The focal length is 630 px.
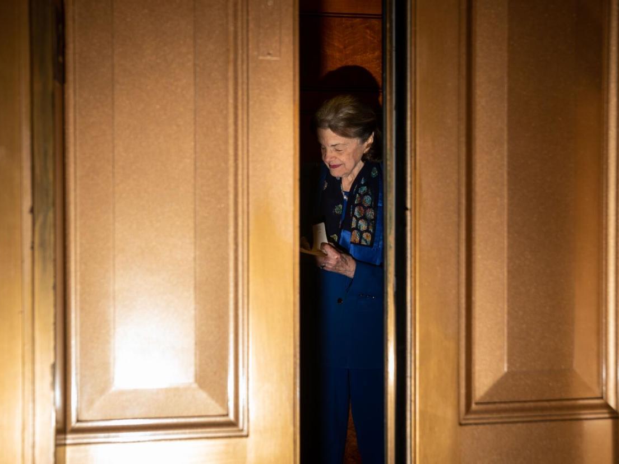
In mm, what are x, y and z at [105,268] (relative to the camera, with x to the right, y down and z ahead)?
(-483, 87, 1512)

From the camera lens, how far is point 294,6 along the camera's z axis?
5.04 feet

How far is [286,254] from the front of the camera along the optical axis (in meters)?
1.54

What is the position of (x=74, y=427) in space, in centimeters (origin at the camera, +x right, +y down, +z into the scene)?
(-55, 46, 150)

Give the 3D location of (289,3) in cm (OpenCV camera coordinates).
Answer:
(-5, -55, 153)

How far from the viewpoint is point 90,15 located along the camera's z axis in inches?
58.9

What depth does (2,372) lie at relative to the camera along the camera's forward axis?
1.43m

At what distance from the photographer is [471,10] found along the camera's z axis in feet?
5.20

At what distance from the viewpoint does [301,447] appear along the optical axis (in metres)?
2.61

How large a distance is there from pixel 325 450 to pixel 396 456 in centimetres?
76

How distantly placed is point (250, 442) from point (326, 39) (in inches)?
80.5

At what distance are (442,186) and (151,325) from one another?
790 mm

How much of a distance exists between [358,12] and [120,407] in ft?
7.09

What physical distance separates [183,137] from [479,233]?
0.77m

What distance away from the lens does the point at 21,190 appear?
143 cm

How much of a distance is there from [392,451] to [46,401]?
0.84 meters

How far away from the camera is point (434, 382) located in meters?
1.57

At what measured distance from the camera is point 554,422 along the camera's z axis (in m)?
1.63
